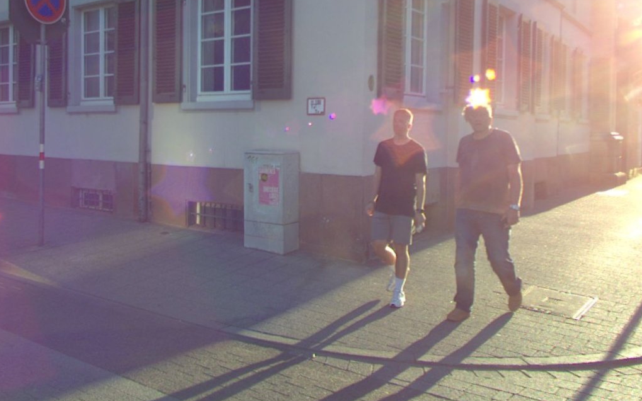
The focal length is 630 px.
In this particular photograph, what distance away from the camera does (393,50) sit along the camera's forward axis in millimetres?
7308

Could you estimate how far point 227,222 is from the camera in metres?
8.45

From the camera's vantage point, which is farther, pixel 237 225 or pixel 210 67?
pixel 210 67

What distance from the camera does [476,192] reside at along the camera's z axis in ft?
18.1

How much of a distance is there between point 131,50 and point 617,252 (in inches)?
272

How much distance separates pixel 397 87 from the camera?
740 centimetres

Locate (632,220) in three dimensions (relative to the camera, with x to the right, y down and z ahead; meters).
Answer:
(4.93, 0.26, 11.07)

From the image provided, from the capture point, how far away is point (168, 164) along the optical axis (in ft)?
28.4

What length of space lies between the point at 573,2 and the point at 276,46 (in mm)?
10841

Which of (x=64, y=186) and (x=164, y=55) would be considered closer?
(x=164, y=55)

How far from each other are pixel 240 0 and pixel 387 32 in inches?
97.3

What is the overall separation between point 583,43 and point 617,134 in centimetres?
268

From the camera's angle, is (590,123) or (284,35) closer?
(284,35)

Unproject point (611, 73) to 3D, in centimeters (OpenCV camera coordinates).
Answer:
(765, -332, 1788)

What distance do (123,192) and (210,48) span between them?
2.51 m

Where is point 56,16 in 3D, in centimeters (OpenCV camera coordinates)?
(-325, -219, 720)

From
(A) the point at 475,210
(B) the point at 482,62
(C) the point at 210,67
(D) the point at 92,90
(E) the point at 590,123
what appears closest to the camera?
(A) the point at 475,210

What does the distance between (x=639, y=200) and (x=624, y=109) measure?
711 cm

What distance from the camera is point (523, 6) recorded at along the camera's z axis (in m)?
11.2

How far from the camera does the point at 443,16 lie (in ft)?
28.4

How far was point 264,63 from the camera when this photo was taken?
7529 millimetres

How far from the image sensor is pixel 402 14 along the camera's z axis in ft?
24.1

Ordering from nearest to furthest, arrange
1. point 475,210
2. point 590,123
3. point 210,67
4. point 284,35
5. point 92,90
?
point 475,210 < point 284,35 < point 210,67 < point 92,90 < point 590,123
